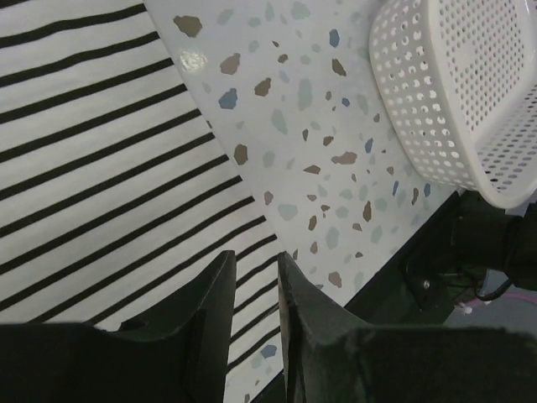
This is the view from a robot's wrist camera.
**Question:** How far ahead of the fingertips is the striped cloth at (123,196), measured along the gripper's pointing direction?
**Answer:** 7 cm.

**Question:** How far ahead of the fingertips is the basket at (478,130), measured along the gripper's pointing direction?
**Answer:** 26 cm.

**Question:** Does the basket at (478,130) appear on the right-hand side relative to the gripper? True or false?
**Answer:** True.

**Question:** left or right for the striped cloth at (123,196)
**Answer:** Left.

